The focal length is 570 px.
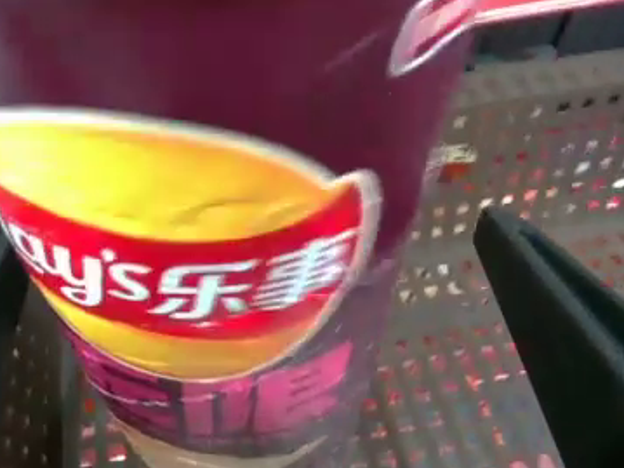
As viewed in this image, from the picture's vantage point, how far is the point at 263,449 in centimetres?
10.5

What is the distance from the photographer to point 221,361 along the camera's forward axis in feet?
0.251

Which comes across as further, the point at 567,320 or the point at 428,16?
the point at 567,320

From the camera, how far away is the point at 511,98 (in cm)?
24.9

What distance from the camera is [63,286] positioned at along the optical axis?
66mm

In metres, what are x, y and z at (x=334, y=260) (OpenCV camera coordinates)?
(0.002, 0.003, 0.068)

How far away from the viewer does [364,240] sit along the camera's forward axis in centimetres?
6.9

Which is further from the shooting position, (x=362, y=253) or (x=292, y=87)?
(x=362, y=253)

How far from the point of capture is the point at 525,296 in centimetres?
11.1

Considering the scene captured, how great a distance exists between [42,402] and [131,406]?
5.70 inches

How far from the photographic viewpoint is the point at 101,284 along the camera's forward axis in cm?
6.3

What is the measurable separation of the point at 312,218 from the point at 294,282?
0.010 metres

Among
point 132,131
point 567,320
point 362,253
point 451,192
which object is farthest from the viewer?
point 451,192

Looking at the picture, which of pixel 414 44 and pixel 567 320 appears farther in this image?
pixel 567 320

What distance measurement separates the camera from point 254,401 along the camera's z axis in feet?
0.288

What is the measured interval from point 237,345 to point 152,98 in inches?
1.52

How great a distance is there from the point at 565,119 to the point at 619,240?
83 mm

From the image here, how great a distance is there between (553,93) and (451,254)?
8.8 centimetres

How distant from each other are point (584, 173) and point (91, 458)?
0.835 feet

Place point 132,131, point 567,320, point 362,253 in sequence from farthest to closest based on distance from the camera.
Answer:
point 567,320 → point 362,253 → point 132,131

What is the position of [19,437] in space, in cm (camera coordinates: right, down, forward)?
(-10.3, 7.2, 18.7)

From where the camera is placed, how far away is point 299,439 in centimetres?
10.7

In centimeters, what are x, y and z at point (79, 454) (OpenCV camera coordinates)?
(-9.4, 9.0, 21.8)
